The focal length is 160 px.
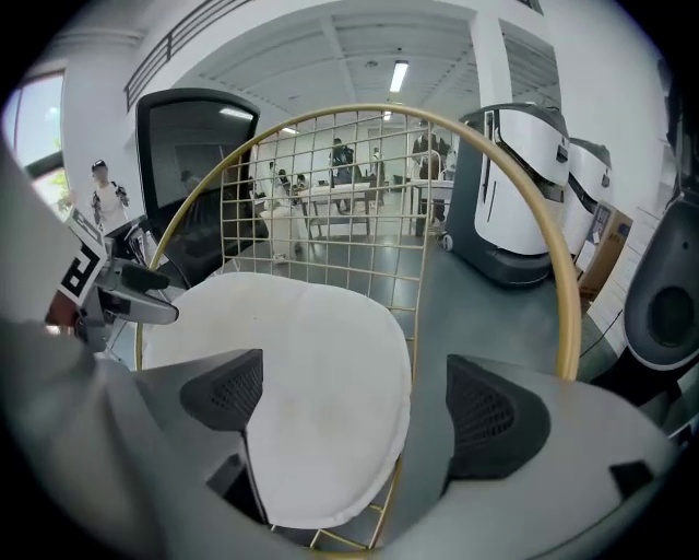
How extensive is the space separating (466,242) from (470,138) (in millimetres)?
1124

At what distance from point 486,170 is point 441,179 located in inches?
34.52

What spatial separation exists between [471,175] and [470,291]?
2.448 ft

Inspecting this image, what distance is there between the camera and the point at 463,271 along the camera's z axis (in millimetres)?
973

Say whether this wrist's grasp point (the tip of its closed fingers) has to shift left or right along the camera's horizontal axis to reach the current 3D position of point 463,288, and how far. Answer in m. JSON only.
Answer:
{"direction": "right", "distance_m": 0.635}

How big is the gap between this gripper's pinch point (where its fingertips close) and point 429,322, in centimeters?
67.5

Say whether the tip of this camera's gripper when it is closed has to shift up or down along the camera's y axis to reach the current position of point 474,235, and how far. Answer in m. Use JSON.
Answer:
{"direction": "up", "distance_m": 0.312}

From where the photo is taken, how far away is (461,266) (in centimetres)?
102.8

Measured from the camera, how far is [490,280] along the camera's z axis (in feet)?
2.831

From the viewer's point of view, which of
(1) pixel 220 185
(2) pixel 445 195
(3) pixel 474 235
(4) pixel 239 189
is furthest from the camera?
(2) pixel 445 195

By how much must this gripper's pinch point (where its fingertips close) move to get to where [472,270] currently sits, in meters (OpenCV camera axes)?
(0.807, -0.086, 0.862)

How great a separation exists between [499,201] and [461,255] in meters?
0.457

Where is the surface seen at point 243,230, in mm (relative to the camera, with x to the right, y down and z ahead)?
(-467, -194, 623)

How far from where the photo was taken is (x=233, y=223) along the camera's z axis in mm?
588

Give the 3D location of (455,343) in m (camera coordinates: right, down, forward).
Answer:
(0.400, 0.264, 0.555)

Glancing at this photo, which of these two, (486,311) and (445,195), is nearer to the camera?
(486,311)

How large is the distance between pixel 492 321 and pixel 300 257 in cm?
137.0

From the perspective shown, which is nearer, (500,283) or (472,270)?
(500,283)

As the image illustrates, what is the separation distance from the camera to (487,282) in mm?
851

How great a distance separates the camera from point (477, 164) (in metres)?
0.765

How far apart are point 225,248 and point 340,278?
661mm

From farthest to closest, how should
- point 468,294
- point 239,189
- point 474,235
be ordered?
point 474,235 → point 468,294 → point 239,189

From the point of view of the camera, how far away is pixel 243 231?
24.43 inches

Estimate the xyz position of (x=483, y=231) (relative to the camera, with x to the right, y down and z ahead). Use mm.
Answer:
(798, -270, 843)

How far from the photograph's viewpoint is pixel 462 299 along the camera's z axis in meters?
0.760

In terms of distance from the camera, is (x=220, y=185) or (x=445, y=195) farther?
(x=445, y=195)

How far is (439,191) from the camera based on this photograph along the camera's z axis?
1492 mm
